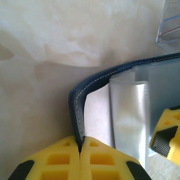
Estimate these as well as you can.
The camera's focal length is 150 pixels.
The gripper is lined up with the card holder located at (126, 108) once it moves 1.3 in right and 0.5 in up.
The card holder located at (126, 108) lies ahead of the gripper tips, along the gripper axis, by 0.9 in.
